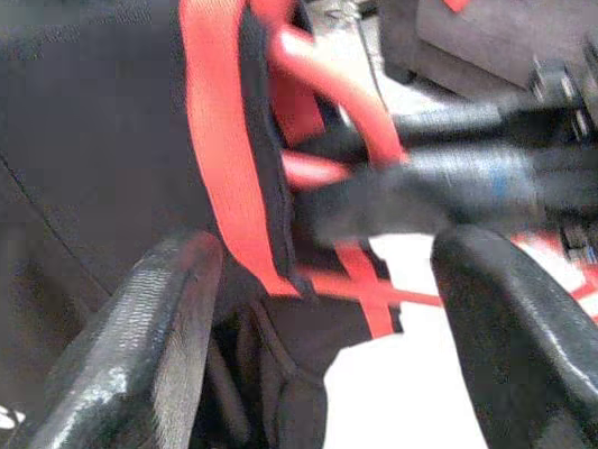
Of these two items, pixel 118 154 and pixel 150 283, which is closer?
pixel 150 283

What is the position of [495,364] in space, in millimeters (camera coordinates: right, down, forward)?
(32, 22, 74)

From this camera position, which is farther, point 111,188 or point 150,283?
point 111,188

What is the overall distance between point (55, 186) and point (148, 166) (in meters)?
0.031

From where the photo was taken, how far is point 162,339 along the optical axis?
0.206 feet

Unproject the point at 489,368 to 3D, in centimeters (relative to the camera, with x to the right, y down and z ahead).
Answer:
(3.1, 2.4, 7.6)

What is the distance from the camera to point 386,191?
113 millimetres

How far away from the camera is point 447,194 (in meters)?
0.109

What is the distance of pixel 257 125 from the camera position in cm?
10.2

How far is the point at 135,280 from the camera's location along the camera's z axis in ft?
0.238

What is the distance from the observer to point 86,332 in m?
0.064

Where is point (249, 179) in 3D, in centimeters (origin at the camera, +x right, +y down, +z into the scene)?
(-1.2, -1.1, 11.2)

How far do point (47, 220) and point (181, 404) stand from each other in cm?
10.0

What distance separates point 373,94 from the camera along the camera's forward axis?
0.347 feet

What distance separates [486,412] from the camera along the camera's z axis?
0.078m

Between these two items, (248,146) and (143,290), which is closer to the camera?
(143,290)

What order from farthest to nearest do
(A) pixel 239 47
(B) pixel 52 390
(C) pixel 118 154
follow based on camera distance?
(C) pixel 118 154, (A) pixel 239 47, (B) pixel 52 390

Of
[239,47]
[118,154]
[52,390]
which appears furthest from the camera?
[118,154]

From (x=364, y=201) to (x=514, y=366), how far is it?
0.186ft

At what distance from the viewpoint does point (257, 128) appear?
0.337 feet

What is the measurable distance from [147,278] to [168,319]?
1.0cm
